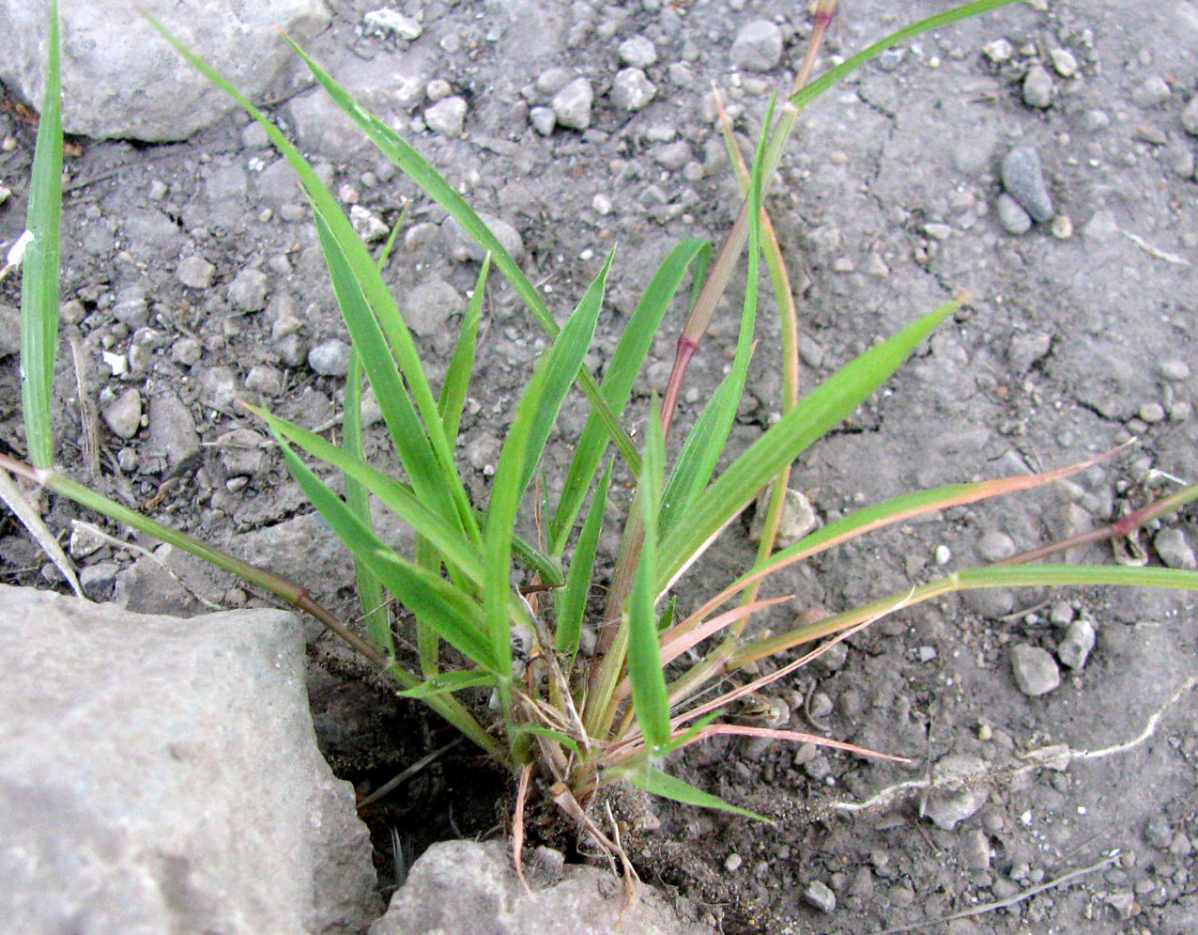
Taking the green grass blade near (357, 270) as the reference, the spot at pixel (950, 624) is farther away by 6.4 cm.
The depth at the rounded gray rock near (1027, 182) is 30.7 cm.
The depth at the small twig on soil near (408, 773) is 26.0 cm.
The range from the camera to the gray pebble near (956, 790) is 26.1 cm.
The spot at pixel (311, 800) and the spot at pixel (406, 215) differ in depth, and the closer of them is the spot at pixel (311, 800).
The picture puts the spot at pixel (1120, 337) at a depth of 29.6 cm.
